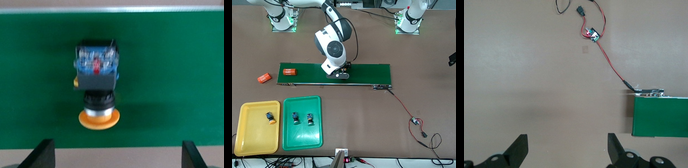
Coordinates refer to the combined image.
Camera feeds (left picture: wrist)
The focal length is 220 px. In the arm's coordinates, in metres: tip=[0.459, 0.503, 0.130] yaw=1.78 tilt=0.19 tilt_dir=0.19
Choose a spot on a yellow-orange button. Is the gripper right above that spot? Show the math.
Yellow-orange button: at (97, 83)
Spot straight below the gripper: (123, 107)
Gap right in the picture ~ -0.019 m
Gap up in the picture ~ 0.040 m
Picture right, in the arm's axes = (cos(yaw), sin(yaw)) = (cos(1.78), sin(1.78)) = (-0.208, 0.978)
Picture up, in the arm's axes = (-sin(yaw), cos(yaw)) = (-0.978, -0.208)
Move = gap right * picture right + gap up * picture up = -0.019 * (-0.208, 0.978) + 0.040 * (-0.978, -0.208) = (-0.035, -0.027) m
Goal = tip + move = (0.459, 0.503) + (-0.035, -0.027) = (0.424, 0.476) m
Distance to move = sqrt((-0.035)**2 + (-0.027)**2) = 0.044 m
Lined up (within 0.02 m)? 0.044 >= 0.02, so no
